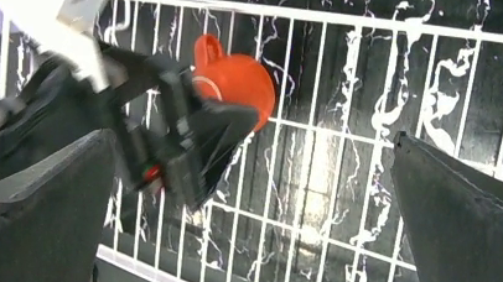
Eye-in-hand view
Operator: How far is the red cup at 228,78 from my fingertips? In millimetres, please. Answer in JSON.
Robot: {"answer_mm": 196}
